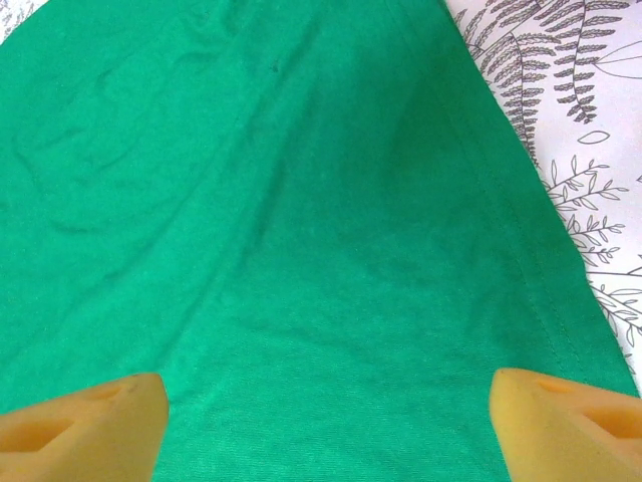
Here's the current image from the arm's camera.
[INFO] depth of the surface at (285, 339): 0.19 metres
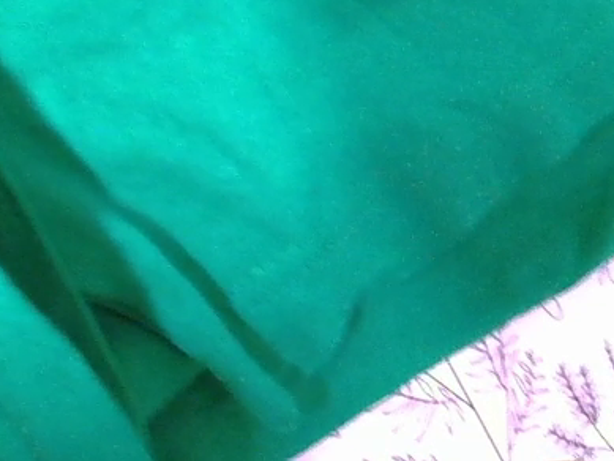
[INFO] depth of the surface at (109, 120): 0.11 metres
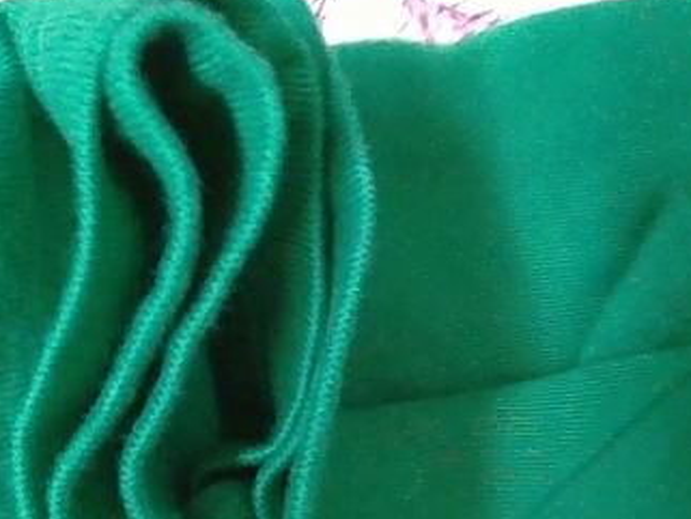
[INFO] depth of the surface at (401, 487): 0.12 metres
